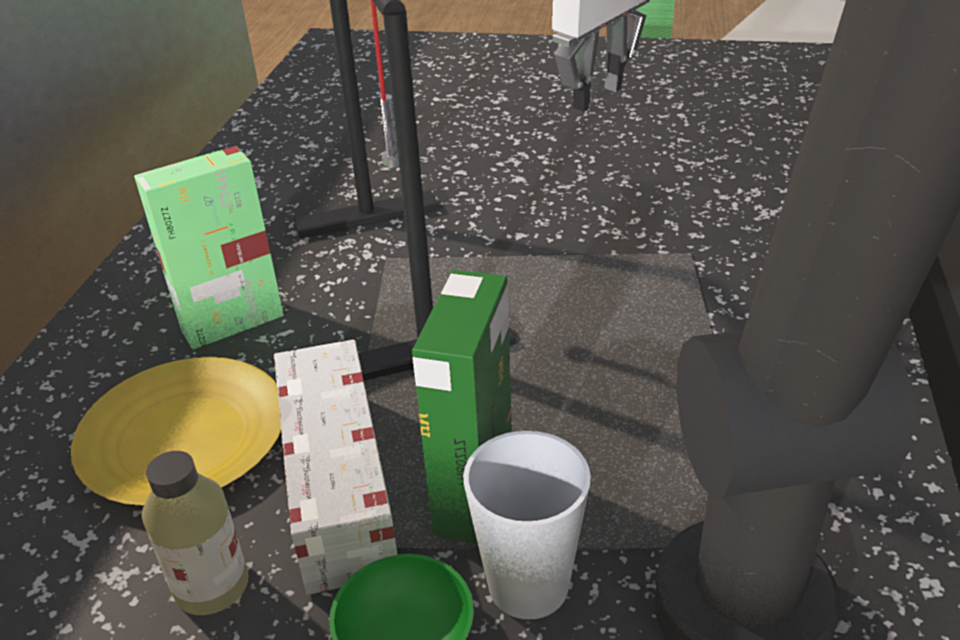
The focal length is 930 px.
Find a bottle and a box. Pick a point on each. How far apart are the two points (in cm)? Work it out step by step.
Bottle: pixel (193, 535), depth: about 60.1 cm
Box: pixel (462, 390), depth: about 59.2 cm
Gap across the image: about 19.8 cm
Depth gap = 60.1 - 59.2 = 0.9 cm
Total distance = sqrt(gap across the image^2 + depth gap^2) = sqrt(19.8^2 + 0.9^2) = 19.8 cm
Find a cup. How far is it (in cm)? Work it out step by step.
Position in the image: (527, 493)
Opposite edges: (516, 432), (557, 608)
Apparent size = sqrt((557 - 516)^2 + (608 - 432)^2) = 181 px
Real size: about 12.5 cm
Depth = focal length * real size / apparent size = 930 * 12.5 / 181 = 64.2 cm
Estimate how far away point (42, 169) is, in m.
1.081
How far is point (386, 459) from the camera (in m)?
0.755
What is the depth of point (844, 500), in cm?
70.5
